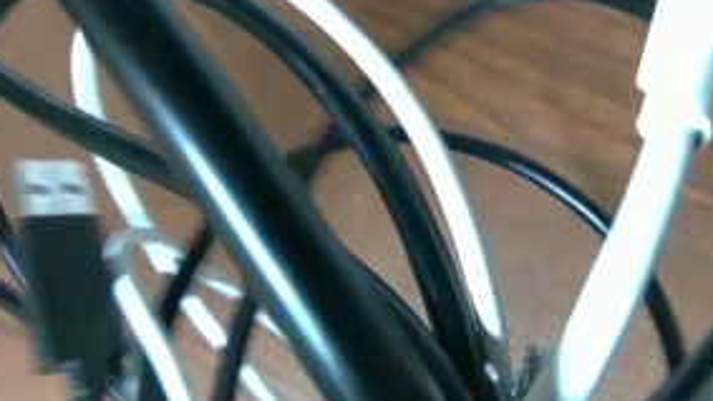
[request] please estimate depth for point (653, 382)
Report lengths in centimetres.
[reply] about 32.3 centimetres
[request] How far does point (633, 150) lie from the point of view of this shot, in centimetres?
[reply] about 35.2 centimetres
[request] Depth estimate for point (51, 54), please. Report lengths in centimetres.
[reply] about 50.0 centimetres
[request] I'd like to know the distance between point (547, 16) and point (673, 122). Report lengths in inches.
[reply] about 12.4 inches
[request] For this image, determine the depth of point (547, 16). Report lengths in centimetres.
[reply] about 38.4 centimetres
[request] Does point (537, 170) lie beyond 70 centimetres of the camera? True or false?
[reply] false
